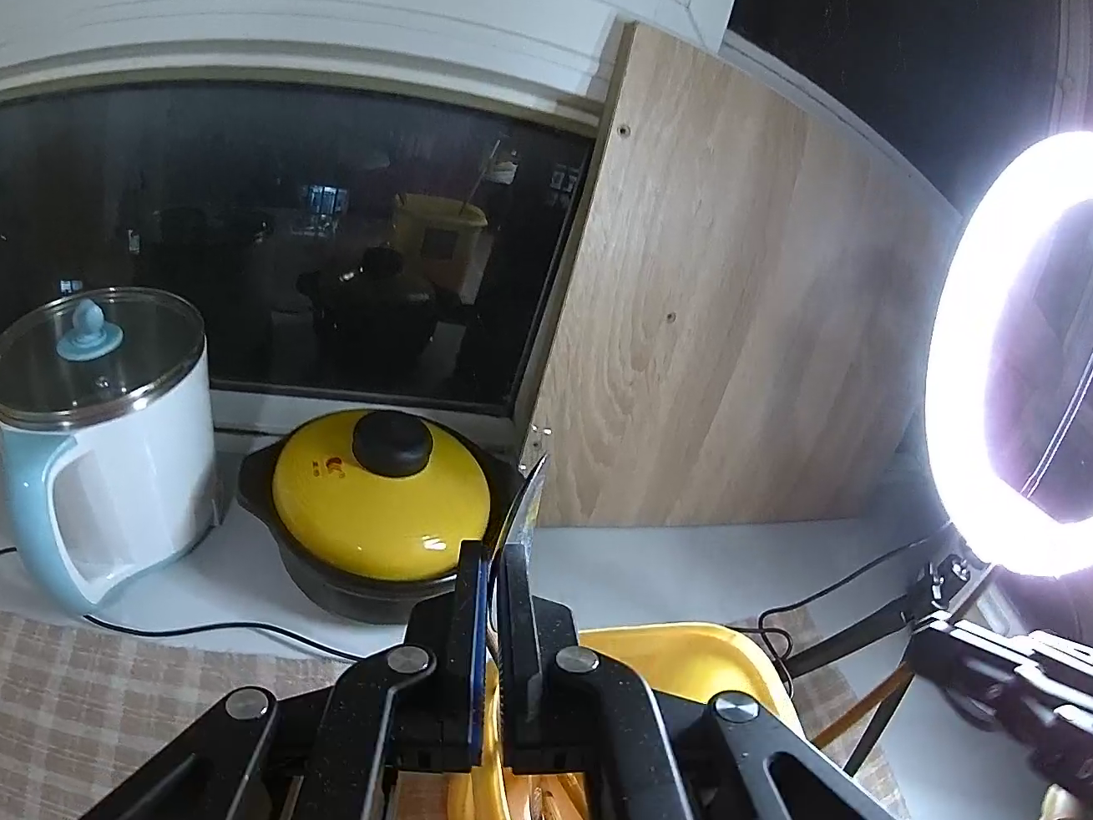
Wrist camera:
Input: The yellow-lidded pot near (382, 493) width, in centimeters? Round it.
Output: Approximately 14 centimeters
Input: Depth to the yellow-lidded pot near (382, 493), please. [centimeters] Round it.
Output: Approximately 30 centimeters
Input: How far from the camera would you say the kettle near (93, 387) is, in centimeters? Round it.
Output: Approximately 23 centimeters
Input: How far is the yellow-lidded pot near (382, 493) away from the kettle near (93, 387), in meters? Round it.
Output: Approximately 0.19 meters
